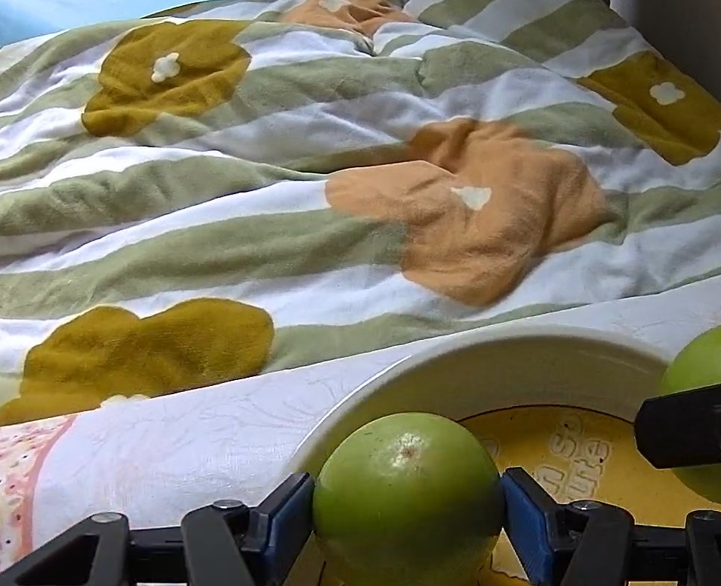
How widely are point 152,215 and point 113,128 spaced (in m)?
0.199

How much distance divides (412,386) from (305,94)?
20.72 inches

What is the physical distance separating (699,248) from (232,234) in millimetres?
462

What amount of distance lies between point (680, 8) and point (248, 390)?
1.141 m

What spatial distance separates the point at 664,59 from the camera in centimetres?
72.8

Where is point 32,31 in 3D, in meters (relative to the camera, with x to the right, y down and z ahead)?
(-0.793, -0.646, 1.056)

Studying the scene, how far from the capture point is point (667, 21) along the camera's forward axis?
0.944 meters

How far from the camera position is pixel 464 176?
584 millimetres

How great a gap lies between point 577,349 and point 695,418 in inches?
3.70

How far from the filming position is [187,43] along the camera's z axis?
71.3 cm

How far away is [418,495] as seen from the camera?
12.7 cm

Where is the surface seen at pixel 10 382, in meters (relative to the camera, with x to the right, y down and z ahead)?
(-0.345, 0.076, 0.460)

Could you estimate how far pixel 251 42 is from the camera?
687 millimetres

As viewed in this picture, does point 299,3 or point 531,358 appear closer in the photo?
point 531,358

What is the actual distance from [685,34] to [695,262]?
741 mm

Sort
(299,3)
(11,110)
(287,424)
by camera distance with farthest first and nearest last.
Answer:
1. (299,3)
2. (11,110)
3. (287,424)

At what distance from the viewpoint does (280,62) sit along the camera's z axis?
0.652 meters

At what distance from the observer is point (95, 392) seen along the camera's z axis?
0.451 meters

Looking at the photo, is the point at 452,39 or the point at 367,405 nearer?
the point at 367,405

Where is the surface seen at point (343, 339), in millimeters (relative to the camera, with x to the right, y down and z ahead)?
(-14, 37, 448)

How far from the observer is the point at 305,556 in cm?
16.1

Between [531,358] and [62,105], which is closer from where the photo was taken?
[531,358]

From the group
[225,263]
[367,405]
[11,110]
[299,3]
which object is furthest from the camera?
[299,3]
